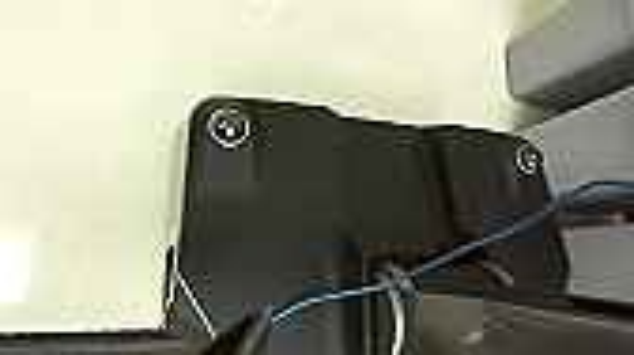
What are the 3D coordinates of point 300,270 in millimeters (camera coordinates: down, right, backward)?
(119, -21, -441)

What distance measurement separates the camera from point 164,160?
73.4cm

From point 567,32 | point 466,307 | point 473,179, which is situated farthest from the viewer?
point 567,32

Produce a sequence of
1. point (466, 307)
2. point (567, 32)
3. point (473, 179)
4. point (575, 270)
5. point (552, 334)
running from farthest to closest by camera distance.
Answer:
point (567, 32) → point (575, 270) → point (473, 179) → point (466, 307) → point (552, 334)

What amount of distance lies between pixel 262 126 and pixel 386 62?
1.956 feet

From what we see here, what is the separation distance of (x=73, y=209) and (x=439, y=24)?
3.508 feet

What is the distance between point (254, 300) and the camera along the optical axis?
0.42 m

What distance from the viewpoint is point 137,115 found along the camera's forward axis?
72.4 centimetres

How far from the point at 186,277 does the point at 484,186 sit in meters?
0.50

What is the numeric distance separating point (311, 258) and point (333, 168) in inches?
5.36

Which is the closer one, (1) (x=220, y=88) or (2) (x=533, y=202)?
(2) (x=533, y=202)

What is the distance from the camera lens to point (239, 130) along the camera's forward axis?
1.541ft

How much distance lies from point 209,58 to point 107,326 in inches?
23.21

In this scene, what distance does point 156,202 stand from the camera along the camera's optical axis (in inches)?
28.35

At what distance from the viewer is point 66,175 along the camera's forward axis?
2.240 ft

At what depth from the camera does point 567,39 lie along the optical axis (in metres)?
0.92

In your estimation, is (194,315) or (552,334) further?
(194,315)

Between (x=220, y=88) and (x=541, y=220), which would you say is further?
(x=220, y=88)

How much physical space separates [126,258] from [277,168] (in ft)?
1.37

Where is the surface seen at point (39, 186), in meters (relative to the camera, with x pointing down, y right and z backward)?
(0.018, -0.540, -0.668)

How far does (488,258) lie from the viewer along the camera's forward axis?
0.55m

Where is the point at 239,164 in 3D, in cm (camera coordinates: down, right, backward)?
(-1.8, -10.5, -46.6)

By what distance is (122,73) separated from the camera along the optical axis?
726 mm
